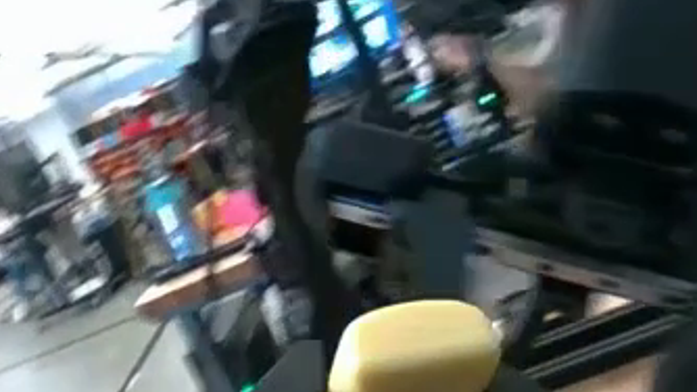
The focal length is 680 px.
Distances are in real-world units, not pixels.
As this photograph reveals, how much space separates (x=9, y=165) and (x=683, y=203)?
4.96m

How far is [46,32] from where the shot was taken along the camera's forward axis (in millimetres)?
4295

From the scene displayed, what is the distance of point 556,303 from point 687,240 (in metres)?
0.05

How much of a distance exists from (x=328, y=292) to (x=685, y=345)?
37.9 cm

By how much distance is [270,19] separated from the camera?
17.54 inches

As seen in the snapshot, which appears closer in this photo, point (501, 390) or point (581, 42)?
point (501, 390)

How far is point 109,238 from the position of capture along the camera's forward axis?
4.68m

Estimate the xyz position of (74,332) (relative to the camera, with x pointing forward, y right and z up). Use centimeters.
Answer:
(469.6, -196.5, -97.6)

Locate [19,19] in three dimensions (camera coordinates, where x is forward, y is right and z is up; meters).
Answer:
(4.230, -2.027, 1.078)

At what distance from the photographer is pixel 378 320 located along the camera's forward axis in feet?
0.28

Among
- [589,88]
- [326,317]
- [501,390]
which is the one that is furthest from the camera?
[326,317]

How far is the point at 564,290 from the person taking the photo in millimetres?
230

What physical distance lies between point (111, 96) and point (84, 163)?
0.50m

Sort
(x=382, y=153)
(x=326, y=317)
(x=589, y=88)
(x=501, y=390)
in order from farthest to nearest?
1. (x=326, y=317)
2. (x=382, y=153)
3. (x=589, y=88)
4. (x=501, y=390)

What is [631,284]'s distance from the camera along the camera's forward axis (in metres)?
0.22

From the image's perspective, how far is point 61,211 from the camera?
463.9cm

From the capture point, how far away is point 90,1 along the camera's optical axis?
14.049 ft

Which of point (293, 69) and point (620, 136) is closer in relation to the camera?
point (620, 136)

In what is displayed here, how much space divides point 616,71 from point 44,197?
193.92 inches

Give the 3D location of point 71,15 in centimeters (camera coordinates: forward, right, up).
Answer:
(429.1, -172.3, 111.4)

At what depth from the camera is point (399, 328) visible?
3.32 inches

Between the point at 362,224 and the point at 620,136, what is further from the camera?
the point at 362,224

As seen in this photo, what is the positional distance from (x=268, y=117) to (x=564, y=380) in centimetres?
38.0
